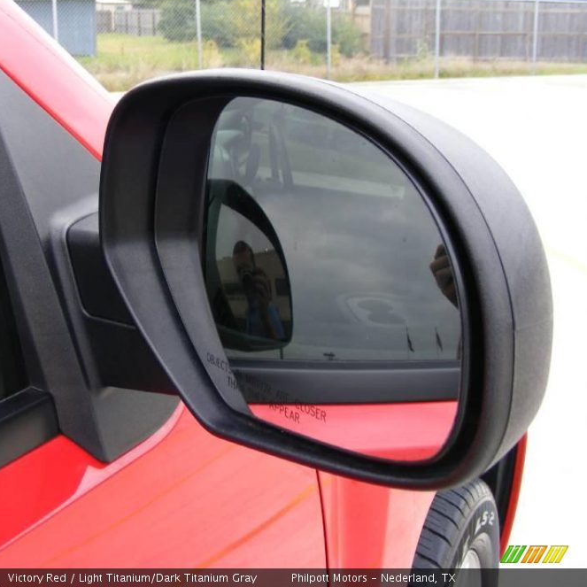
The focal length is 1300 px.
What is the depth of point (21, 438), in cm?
73.9
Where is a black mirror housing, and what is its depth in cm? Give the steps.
Position in the image: (453, 197)
Edges: (103, 162), (549, 364)
Size in pixels = sqrt((549 - 103)^2 + (364 - 162)^2) = 490 px
Actual size: about 25.6 cm
Distance from the camera = focal length * actual size / size in pixels = 1300 * 25.6 / 490 = 67.9 cm
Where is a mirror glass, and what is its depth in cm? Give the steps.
Position in the image: (330, 283)
Edges: (248, 97), (407, 459)
Size in pixels = sqrt((407 - 248)^2 + (459 - 97)^2) = 395 px
Actual size: about 23.1 cm
Distance from the camera = focal length * actual size / size in pixels = 1300 * 23.1 / 395 = 76.0 cm
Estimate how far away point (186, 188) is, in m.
0.774
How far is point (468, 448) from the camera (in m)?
0.657
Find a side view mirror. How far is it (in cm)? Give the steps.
Position in the image: (326, 275)
Edges: (113, 119), (531, 417)
Size in pixels = sqrt((531 - 113)^2 + (417 - 119)^2) = 513 px
Actual size: about 29.5 cm
Distance from the camera = focal length * actual size / size in pixels = 1300 * 29.5 / 513 = 74.8 cm
